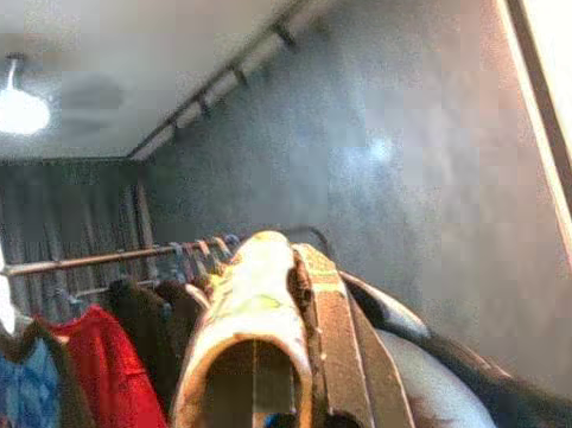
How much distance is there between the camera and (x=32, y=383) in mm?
757

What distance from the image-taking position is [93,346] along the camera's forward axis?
0.770m

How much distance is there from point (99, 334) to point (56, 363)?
7.7 cm

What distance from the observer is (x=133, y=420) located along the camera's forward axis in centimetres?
73.4

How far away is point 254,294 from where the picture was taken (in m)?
0.077

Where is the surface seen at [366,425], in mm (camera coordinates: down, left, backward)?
(27, -10, -62)

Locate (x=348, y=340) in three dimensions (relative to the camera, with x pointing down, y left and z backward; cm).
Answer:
(1.8, -0.9, -7.0)

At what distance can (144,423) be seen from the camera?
2.405ft

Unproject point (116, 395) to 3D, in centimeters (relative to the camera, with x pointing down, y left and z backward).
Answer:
(28.9, 27.0, -74.6)

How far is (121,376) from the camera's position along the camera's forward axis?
75.7 centimetres

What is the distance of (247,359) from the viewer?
0.068 m

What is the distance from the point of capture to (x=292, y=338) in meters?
0.068

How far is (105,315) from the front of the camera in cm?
78.7
